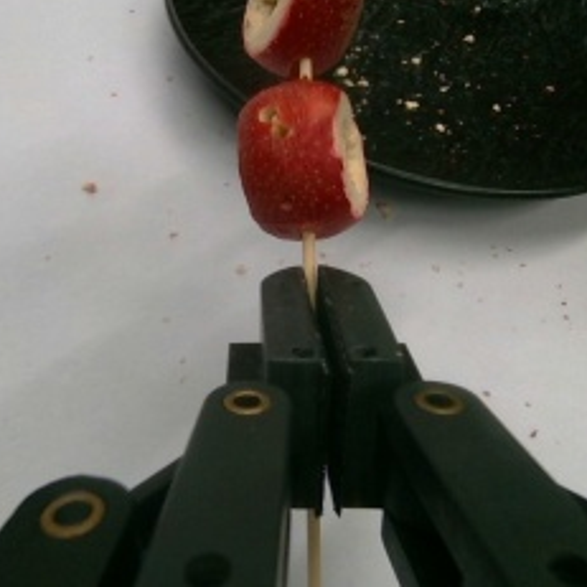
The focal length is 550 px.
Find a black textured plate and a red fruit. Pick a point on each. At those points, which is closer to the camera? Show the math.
Black textured plate: pixel (501, 72), depth: about 23.0 cm
Red fruit: pixel (301, 138), depth: about 8.3 cm
Depths: 8.3 < 23.0
Closer to the camera: red fruit
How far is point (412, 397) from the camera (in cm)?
7.0
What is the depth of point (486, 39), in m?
0.24
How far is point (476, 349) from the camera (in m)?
0.16
